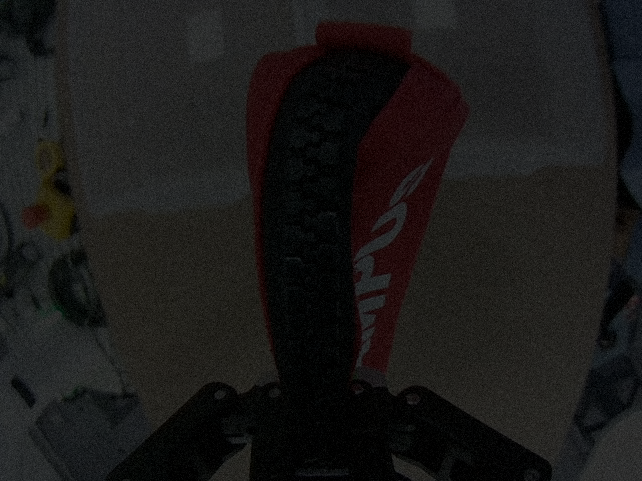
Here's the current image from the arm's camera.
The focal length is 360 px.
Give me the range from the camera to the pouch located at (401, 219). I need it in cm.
11.9 cm
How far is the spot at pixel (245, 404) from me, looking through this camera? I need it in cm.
10.4 cm
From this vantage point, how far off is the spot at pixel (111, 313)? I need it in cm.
40.2 cm
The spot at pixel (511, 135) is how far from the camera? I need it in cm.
28.3 cm
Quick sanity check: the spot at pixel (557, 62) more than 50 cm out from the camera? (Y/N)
N
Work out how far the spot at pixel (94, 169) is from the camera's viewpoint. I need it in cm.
27.7 cm
